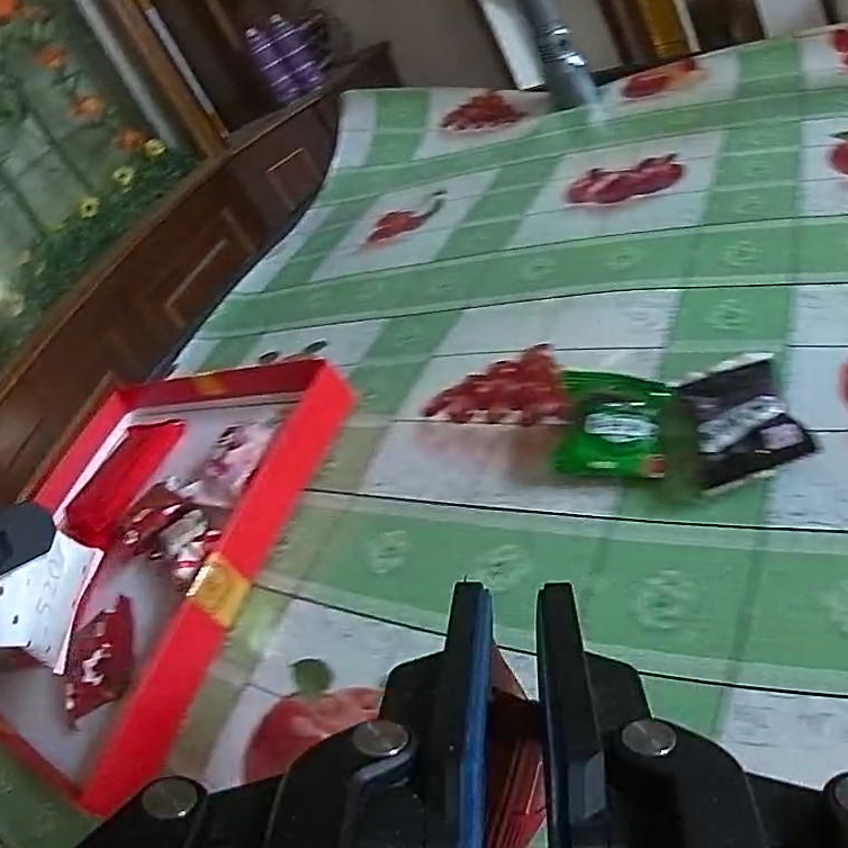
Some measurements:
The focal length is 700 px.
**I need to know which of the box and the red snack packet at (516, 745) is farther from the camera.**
the box

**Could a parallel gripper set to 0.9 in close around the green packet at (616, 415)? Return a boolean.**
false

